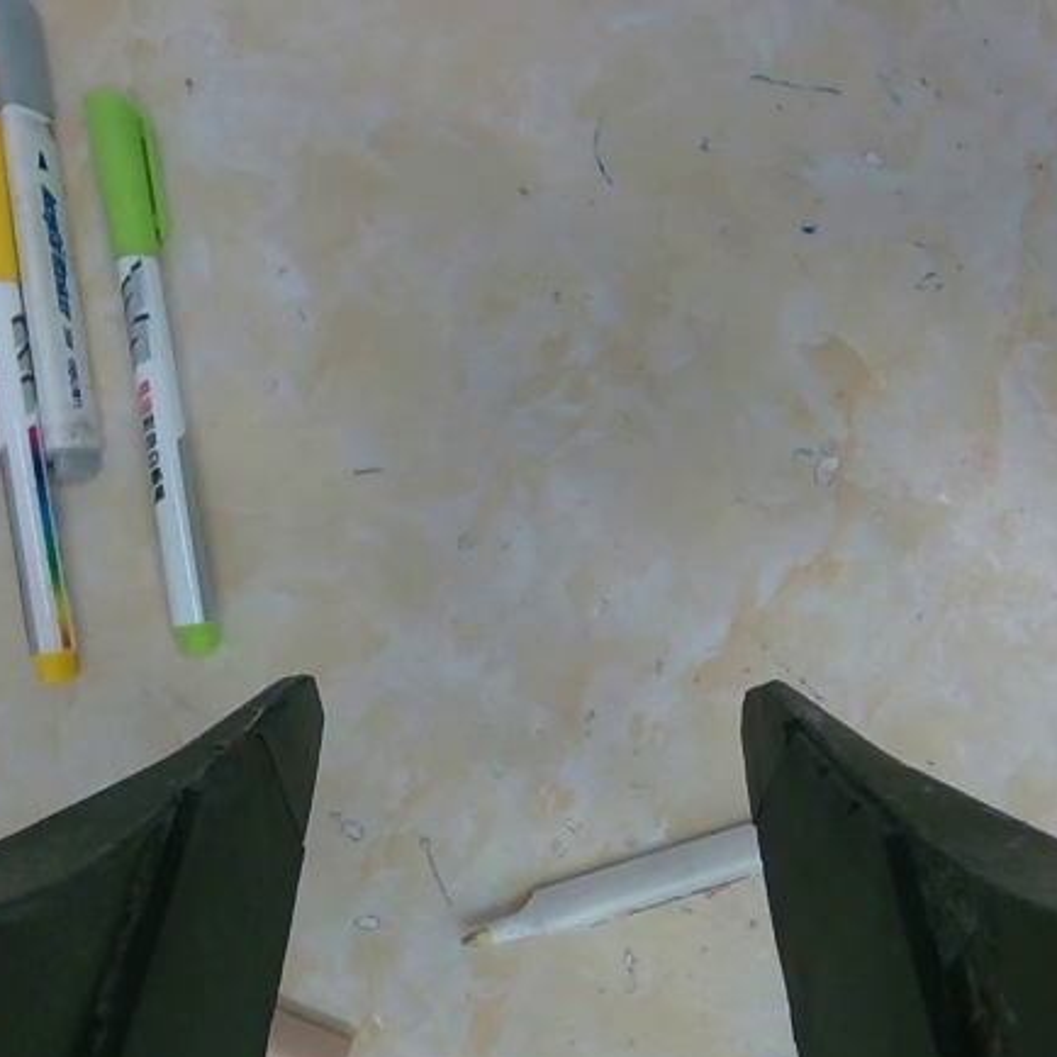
(1) Determine the length of the green cap at pixel (122,140). Give it in inches.
Solution: It's about 1.6in long.
(2) How wide do my fingers need to spread to hold the green cap at pixel (122,140) (inches)?
Solution: That'd be about 0.6in.
